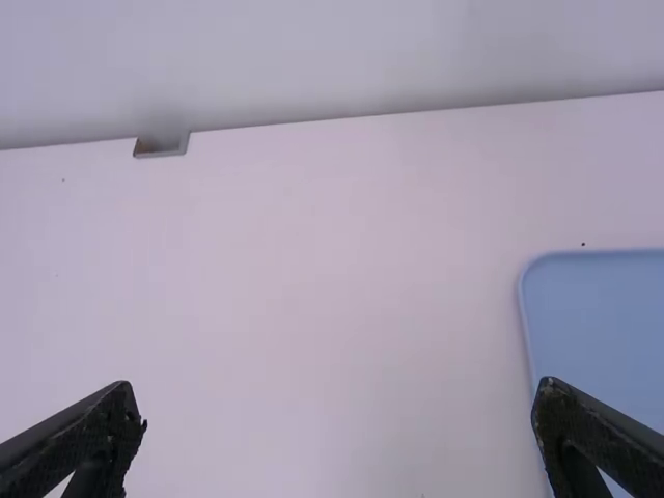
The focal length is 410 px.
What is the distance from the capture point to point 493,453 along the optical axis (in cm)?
28.2

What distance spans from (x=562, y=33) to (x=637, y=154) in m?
0.131

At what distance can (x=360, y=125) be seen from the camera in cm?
43.1

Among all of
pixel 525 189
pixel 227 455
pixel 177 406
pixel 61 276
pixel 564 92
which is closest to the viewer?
pixel 227 455

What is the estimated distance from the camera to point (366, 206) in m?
0.384

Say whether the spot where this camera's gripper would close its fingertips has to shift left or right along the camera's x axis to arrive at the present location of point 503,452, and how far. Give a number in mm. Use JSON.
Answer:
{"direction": "right", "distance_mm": 118}

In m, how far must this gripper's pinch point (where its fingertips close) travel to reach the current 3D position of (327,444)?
0.230

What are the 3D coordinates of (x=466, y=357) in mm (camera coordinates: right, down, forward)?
(102, 80, 313)

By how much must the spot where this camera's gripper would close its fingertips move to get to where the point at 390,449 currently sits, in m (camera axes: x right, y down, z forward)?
(0.041, 0.106, 0.197)

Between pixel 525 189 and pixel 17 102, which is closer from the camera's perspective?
pixel 525 189

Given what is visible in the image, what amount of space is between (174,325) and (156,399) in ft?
0.206

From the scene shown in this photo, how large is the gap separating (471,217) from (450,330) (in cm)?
10.7

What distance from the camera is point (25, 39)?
1.268ft

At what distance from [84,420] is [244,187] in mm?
356

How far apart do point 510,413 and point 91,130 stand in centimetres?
53.6

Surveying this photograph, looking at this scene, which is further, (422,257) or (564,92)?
(564,92)

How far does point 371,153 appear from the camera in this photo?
412 mm

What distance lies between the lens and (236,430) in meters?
0.312

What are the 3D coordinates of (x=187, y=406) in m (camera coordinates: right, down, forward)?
(-0.117, 0.122, 0.325)

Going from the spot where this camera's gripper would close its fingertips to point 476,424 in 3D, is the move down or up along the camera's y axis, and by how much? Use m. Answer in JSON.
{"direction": "down", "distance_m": 0.088}

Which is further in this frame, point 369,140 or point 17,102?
point 17,102

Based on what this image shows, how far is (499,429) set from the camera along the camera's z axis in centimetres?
28.8

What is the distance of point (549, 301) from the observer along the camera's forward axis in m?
0.321

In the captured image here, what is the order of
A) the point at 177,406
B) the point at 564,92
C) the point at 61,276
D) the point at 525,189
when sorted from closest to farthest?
1. the point at 177,406
2. the point at 525,189
3. the point at 61,276
4. the point at 564,92

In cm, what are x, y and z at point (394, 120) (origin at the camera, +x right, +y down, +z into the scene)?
(6.4, -14.0, 42.7)

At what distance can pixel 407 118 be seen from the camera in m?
0.426

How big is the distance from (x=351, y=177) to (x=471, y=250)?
135 millimetres
